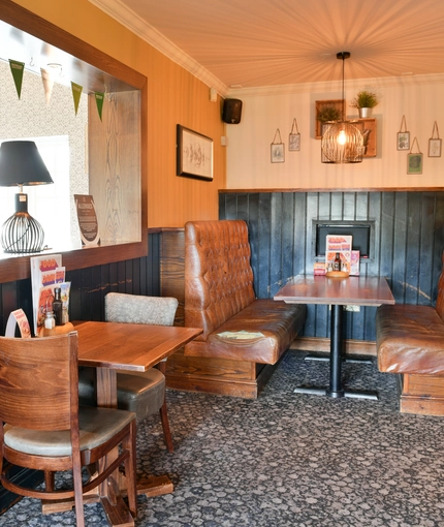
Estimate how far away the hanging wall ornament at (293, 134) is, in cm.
578.9
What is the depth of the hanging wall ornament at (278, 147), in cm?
585.2
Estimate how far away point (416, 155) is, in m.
5.46
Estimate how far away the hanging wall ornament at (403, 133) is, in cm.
547.7
